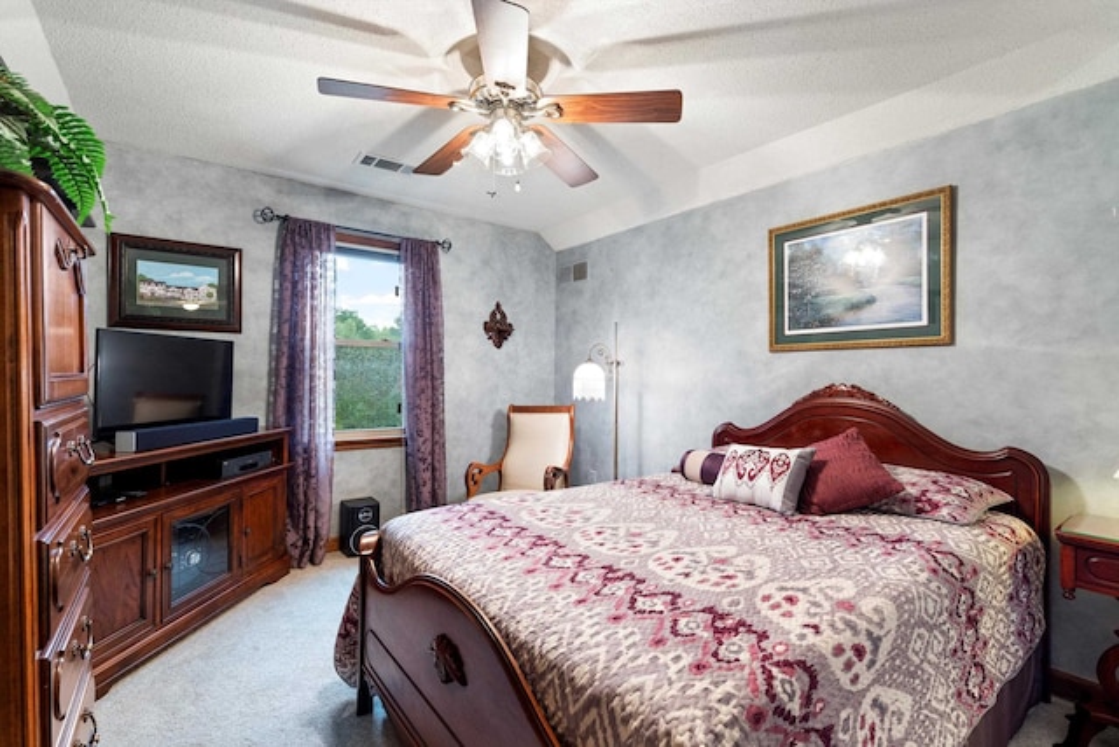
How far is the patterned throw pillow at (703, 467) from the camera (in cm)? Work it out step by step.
Edge pixels: (676, 467), (721, 467)
Actual span ≈ 25.4 cm
Span in the image = 721 - 676 = 45 px
Focal length ≈ 520 px
Depth = focal length * actual span / span in the image = 520 * 25.4 / 45 = 293.5 cm
